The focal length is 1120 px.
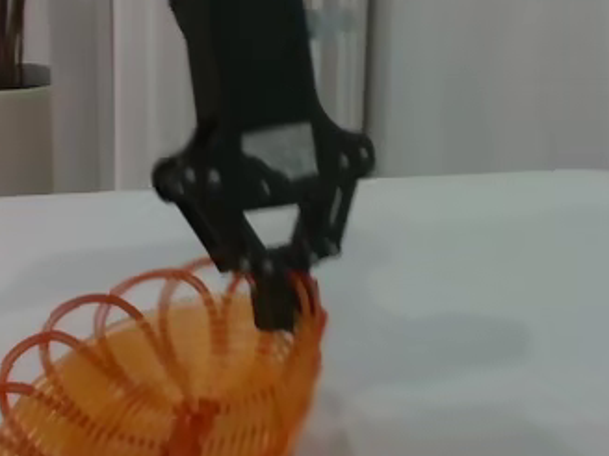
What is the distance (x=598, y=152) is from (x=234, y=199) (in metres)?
0.66

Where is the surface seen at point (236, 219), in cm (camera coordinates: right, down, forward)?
(-2.4, -0.3, 40.3)

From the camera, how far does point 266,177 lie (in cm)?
40.5

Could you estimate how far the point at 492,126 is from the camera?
1240mm

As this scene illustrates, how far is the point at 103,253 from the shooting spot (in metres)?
0.68

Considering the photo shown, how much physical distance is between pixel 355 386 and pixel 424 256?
0.629 ft

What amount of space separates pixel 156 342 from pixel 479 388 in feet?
0.51

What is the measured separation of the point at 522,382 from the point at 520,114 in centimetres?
68.2

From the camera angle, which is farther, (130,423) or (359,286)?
(359,286)

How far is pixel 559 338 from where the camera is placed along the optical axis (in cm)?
57.0

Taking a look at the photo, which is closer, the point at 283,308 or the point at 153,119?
the point at 283,308

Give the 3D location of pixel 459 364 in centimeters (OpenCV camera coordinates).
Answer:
(7.4, 6.5, 53.7)

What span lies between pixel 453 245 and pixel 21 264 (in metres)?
0.27

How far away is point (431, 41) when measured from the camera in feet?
4.72

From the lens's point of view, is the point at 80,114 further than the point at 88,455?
Yes

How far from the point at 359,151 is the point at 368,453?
0.12 metres

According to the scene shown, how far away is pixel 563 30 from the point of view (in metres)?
1.06

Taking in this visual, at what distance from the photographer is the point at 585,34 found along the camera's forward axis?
1014mm

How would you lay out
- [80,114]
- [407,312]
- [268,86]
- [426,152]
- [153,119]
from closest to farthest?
1. [268,86]
2. [407,312]
3. [426,152]
4. [153,119]
5. [80,114]

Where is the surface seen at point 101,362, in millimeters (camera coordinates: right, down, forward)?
(-80, 53, 442)

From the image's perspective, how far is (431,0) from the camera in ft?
4.70

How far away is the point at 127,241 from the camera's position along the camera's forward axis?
0.70 m

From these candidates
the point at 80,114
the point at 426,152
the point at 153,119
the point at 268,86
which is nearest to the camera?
the point at 268,86
